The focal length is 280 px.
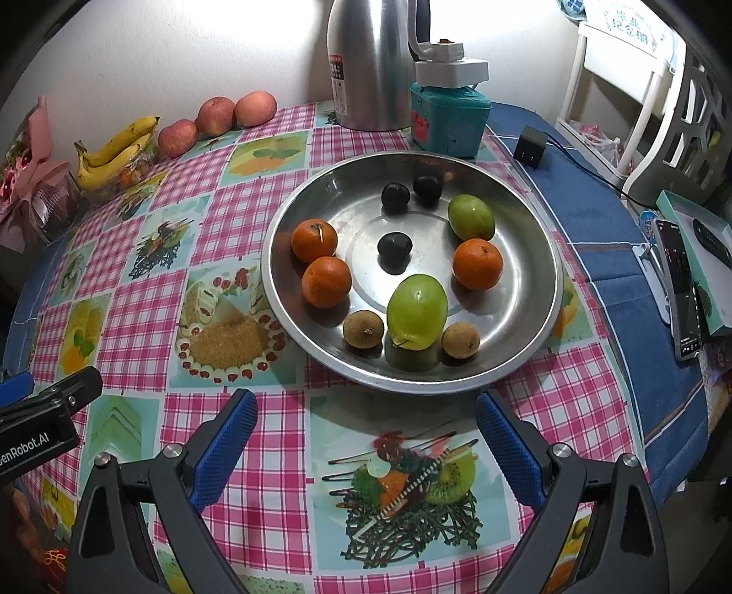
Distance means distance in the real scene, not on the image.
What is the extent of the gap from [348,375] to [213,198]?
0.282 metres

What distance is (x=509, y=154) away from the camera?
0.304 meters

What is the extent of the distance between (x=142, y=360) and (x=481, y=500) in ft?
0.942

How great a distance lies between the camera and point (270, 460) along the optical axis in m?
0.153

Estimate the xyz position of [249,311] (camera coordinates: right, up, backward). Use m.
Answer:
(-0.092, 0.002, -0.211)

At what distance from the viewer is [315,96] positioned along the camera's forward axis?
397 mm

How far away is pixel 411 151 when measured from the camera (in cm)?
24.6

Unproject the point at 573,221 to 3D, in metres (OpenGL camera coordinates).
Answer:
(0.239, 0.107, -0.244)

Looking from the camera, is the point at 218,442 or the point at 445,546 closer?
the point at 218,442

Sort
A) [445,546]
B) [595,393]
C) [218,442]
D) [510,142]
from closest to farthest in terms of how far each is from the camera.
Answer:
[218,442], [445,546], [595,393], [510,142]

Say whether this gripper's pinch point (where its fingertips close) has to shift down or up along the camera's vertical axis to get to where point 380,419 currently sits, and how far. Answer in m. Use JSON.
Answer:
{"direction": "down", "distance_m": 0.029}

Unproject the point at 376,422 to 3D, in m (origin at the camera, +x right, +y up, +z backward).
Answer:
(0.007, -0.067, -0.165)

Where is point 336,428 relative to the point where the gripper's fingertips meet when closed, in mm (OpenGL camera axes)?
(-19, -34, -35)

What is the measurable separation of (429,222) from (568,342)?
0.162m

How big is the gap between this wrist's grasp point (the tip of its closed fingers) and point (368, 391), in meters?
0.050

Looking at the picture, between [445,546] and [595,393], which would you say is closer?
[445,546]

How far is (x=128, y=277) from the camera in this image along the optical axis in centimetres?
24.2

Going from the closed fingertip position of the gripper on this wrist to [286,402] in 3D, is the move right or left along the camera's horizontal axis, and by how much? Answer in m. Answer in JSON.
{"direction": "left", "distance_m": 0.053}

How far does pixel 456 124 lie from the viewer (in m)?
0.244

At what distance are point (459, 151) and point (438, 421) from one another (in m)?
0.296

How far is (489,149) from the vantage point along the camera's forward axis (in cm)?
30.9

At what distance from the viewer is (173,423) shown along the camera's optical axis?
0.550 feet

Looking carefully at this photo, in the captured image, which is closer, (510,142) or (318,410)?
(318,410)

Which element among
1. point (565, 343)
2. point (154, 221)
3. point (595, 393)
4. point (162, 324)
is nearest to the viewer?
point (595, 393)

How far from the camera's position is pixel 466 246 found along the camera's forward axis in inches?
7.56

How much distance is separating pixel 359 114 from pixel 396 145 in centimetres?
7.7

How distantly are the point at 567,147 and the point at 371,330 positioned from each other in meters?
0.492
